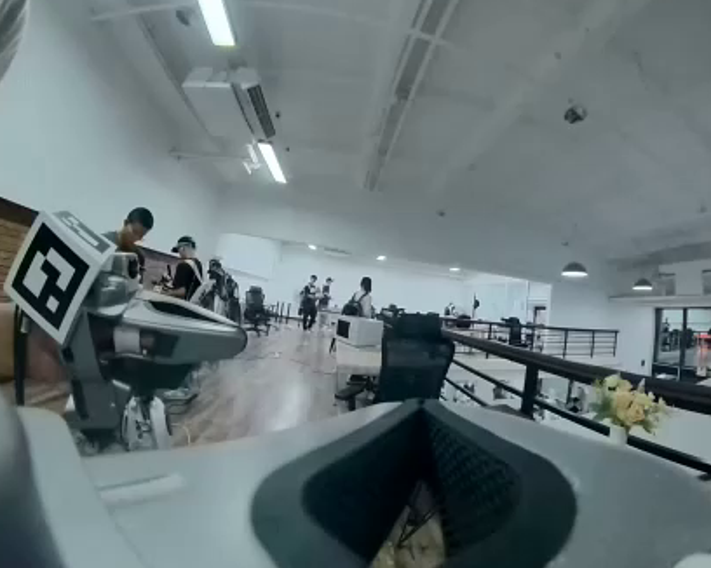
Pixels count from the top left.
### what is distance of the spot at pixel (262, 405) to the camera
8.4 feet

### From the spot at pixel (657, 283), how far is the spot at pixel (373, 455)?
22.9 feet

### When you look at this picture and think about how far things are from the camera, which would you say is nearer, the spot at pixel (549, 40) or the spot at pixel (304, 272)?
the spot at pixel (549, 40)

### How far is the spot at pixel (284, 197) located from the spot at pixel (304, 272)?
4.8 feet

### farther from camera: the spot at pixel (373, 455) than the spot at pixel (657, 283)?
no

### What's the depth to the spot at pixel (284, 197)?
16.0 feet

### Check whether the distance from the camera to the spot at pixel (462, 277) is below 7 feet.
no

